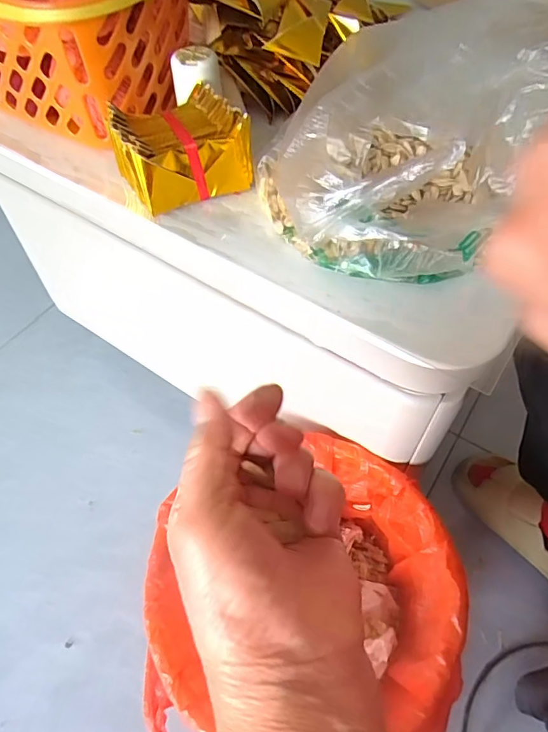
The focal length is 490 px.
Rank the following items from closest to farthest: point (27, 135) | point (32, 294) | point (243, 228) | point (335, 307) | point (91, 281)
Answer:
point (335, 307)
point (243, 228)
point (27, 135)
point (91, 281)
point (32, 294)

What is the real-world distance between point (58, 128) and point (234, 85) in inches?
8.01

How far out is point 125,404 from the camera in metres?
0.87

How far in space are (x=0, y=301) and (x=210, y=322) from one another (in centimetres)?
68.4

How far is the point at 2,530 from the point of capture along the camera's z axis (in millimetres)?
741

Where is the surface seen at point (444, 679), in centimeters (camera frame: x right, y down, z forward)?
(14.0, 25.6, 40.2)

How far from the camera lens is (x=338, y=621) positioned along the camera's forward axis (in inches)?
7.18

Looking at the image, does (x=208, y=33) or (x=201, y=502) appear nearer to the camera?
(x=201, y=502)

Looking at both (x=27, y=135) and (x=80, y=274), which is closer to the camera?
(x=27, y=135)

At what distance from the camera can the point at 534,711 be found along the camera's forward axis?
1.620 ft

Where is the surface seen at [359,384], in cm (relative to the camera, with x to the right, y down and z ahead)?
(7.8, 1.6, 44.5)

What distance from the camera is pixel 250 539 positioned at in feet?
0.59

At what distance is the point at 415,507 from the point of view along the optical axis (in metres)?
0.48

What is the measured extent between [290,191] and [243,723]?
0.983 feet

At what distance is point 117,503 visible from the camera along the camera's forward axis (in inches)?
29.83

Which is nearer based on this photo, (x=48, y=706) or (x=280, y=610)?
(x=280, y=610)

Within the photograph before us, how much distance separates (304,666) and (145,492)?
641 millimetres

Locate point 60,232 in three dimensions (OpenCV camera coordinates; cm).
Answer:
(-26.9, -16.8, 61.8)

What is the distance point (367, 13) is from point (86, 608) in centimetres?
88.9

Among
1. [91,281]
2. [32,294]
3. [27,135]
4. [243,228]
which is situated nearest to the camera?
[243,228]

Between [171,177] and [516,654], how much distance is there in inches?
26.82

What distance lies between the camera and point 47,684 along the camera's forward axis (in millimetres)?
623

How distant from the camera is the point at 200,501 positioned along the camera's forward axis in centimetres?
17.9
